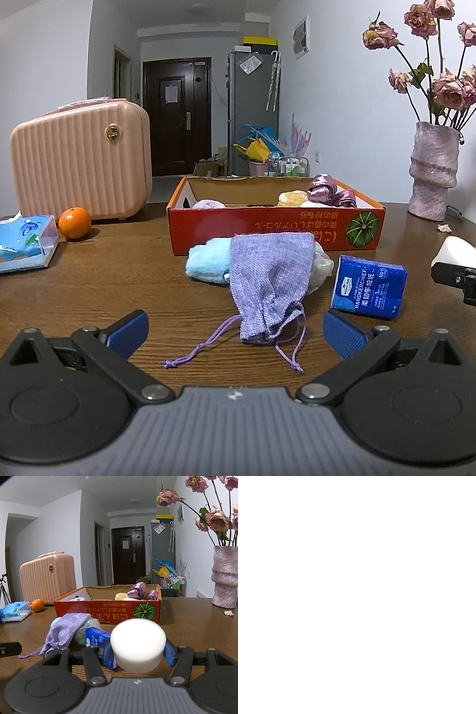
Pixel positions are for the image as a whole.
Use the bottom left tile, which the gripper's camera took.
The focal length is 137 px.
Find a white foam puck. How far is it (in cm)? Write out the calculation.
Location: (137, 645)
Opposite edges: (111, 645), (165, 645)
Size in the image = 165 - 111 = 54 px
Actual size ≈ 4.7 cm
Depth = focal length * actual size / size in the image = 137 * 4.7 / 54 = 11.9 cm
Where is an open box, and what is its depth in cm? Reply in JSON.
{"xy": [109, 610], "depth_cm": 35.5}
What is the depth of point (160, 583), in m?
2.820
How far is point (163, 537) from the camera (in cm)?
267.3
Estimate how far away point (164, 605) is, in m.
0.506
